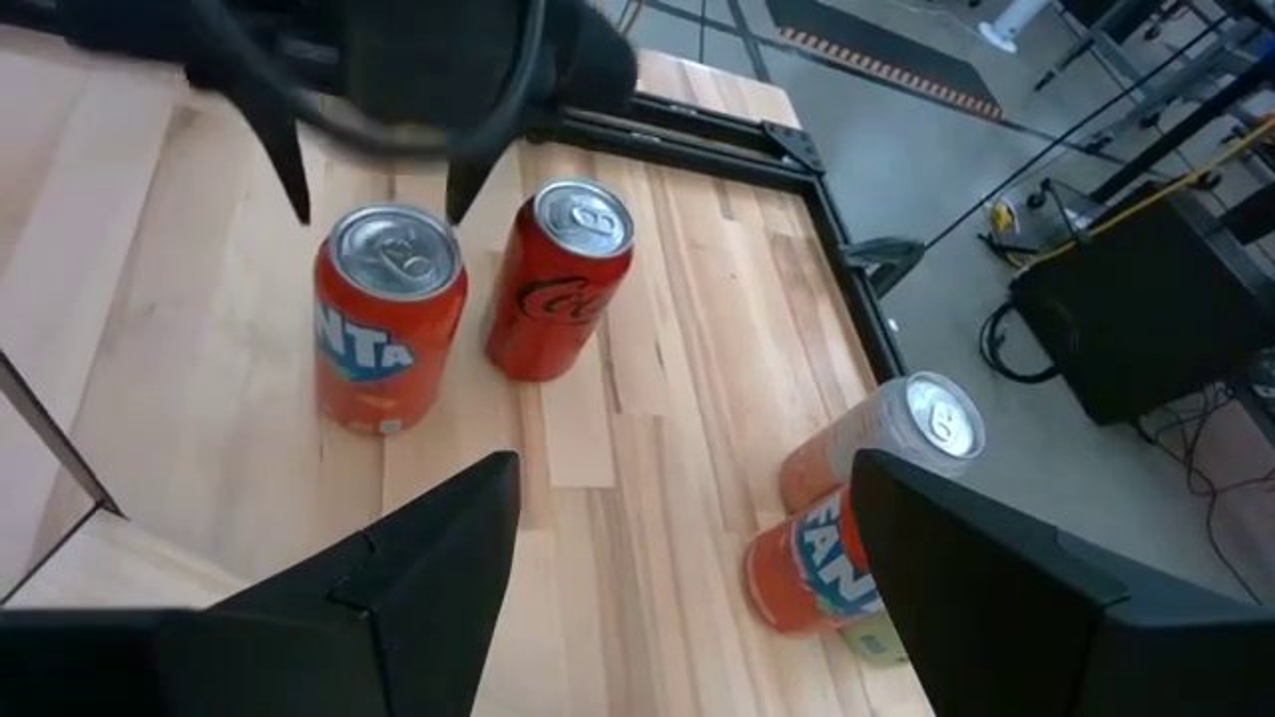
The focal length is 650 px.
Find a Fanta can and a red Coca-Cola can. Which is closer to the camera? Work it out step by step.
Fanta can: pixel (389, 317), depth ≈ 27.6 cm
Red Coca-Cola can: pixel (558, 279), depth ≈ 32.8 cm
Comparison: 27.6 < 32.8
Answer: Fanta can
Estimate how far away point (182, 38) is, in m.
0.19
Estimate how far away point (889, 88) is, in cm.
296.8
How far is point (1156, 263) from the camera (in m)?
1.92
